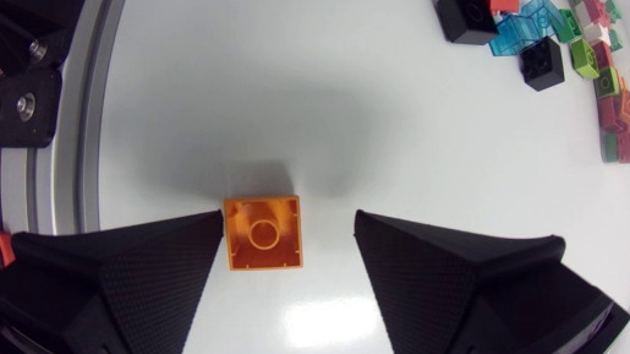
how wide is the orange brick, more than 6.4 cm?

No

